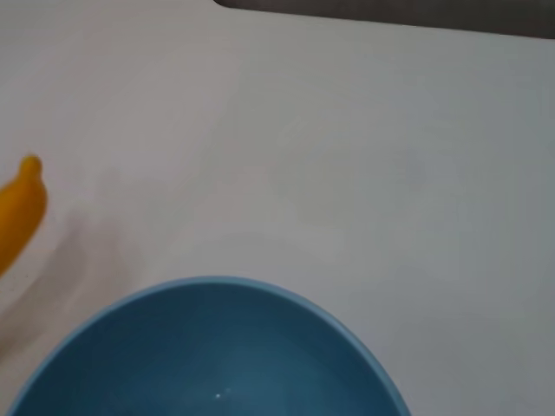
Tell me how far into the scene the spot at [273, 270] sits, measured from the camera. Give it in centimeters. 32.6 centimeters
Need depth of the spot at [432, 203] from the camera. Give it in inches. 13.0 inches
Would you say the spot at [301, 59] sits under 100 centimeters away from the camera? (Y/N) Y
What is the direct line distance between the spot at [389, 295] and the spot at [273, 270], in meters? 0.073 meters
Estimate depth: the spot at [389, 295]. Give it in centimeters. 29.8 centimeters
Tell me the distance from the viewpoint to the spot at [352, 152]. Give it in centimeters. 37.0 centimeters
